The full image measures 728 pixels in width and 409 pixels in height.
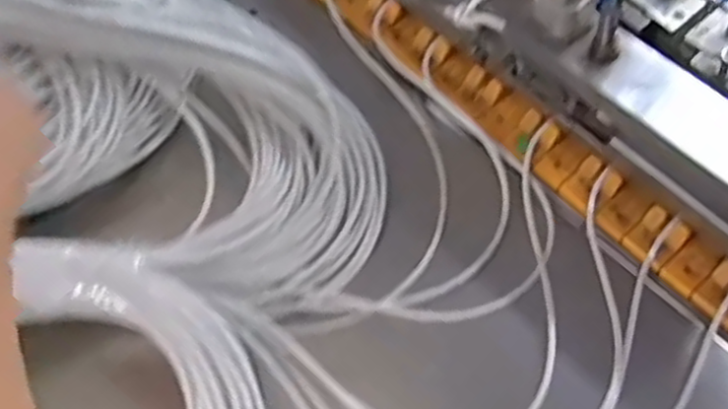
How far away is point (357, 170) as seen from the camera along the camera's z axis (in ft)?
1.46

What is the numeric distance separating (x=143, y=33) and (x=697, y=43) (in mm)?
333

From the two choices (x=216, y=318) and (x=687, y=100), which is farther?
(x=216, y=318)

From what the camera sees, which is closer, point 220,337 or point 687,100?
point 687,100

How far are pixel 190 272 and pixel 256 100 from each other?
123mm

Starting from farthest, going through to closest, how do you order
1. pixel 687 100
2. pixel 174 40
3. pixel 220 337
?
pixel 174 40 > pixel 220 337 > pixel 687 100

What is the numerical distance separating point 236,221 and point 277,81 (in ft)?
0.31

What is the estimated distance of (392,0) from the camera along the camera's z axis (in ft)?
1.69

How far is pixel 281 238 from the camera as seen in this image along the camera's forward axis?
0.43 meters

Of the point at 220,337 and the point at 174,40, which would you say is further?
the point at 174,40

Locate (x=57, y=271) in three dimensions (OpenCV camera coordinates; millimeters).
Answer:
(-160, 38, 422)

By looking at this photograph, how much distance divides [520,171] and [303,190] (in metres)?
0.13

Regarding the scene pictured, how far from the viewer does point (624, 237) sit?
1.313 feet

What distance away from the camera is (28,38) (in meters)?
0.48

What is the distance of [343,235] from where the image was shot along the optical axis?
16.84 inches

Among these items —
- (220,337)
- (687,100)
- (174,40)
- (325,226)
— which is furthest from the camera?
(174,40)

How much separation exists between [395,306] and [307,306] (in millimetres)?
48

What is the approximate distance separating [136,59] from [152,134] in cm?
4.7

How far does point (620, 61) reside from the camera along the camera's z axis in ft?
1.21

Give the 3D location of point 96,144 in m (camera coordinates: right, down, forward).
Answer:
(-0.157, -0.035, 0.479)

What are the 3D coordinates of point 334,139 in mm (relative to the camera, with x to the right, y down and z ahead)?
(-15, -39, 454)

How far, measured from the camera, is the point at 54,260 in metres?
0.43

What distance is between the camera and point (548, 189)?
428 millimetres
